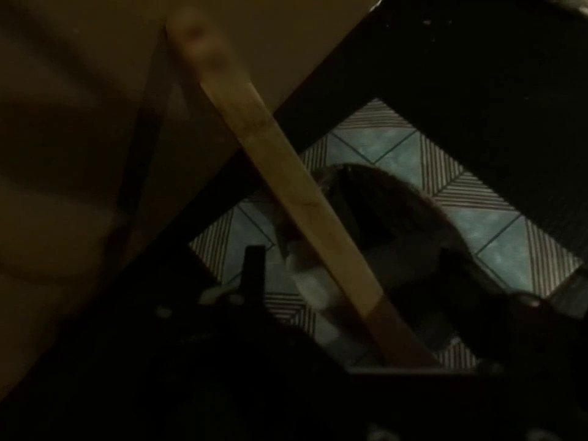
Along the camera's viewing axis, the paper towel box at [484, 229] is 18.5 cm out.
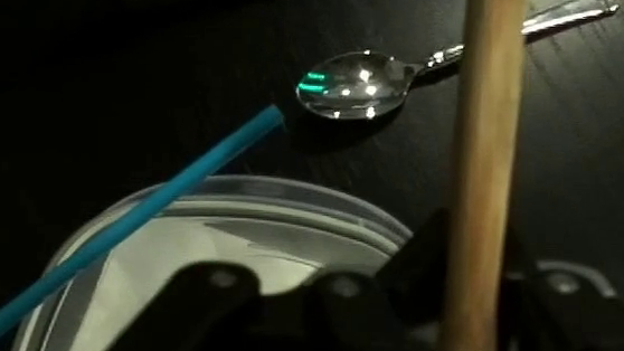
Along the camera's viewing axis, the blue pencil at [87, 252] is 28.5 cm out.
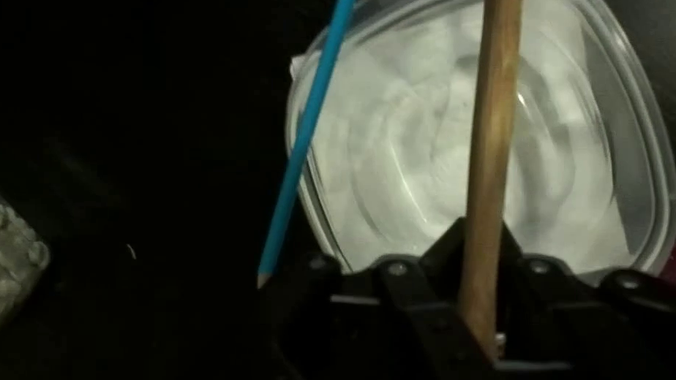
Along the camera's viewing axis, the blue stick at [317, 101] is 22.9 cm out.
